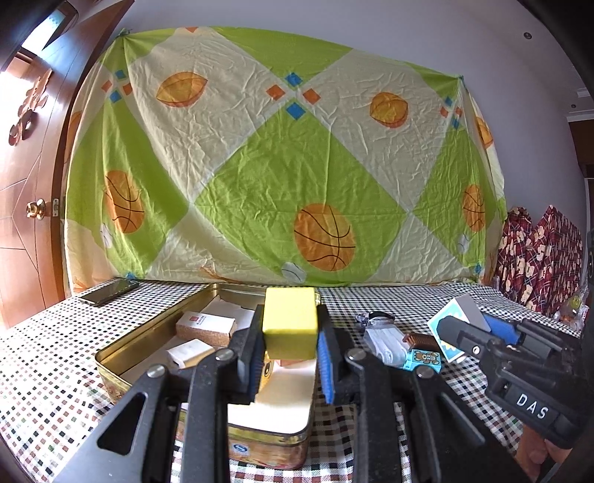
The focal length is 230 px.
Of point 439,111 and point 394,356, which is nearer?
point 394,356

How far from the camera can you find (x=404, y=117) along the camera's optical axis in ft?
1.673

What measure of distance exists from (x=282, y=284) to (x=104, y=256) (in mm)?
515

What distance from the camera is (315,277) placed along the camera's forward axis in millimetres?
562

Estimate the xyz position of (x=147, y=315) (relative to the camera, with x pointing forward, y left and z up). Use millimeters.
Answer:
(334, 253, -108)

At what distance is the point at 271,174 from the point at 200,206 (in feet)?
0.599

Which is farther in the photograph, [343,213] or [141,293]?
[343,213]

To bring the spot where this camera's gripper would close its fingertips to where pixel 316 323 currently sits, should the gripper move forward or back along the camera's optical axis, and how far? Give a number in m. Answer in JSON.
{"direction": "back", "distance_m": 0.032}

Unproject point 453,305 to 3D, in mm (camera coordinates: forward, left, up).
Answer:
(125, -114, -36)

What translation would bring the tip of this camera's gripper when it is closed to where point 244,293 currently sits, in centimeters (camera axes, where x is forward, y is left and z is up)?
(26.9, 8.3, -3.6)

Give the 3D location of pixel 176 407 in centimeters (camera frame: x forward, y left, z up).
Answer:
(6.2, 4.2, -5.7)

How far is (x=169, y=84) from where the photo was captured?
0.408 m

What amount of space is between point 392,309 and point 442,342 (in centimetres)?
33.1

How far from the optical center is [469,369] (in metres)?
0.206

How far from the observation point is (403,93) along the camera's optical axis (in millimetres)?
498

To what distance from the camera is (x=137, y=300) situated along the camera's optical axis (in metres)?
0.387

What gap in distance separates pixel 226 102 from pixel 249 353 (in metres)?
0.563

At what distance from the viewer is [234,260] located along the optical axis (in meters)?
0.539

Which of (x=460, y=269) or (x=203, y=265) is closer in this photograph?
(x=203, y=265)

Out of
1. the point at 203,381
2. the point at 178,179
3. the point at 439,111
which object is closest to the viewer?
the point at 203,381

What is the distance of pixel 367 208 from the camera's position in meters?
0.533

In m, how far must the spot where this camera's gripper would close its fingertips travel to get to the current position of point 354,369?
0.063

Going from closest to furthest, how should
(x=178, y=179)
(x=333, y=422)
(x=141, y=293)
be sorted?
(x=333, y=422) < (x=141, y=293) < (x=178, y=179)

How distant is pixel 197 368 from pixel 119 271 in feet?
1.957

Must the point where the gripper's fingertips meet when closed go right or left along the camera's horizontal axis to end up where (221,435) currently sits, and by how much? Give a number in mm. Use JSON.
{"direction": "left", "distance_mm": 18}

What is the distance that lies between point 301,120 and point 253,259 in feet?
1.185

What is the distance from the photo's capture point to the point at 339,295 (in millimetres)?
515
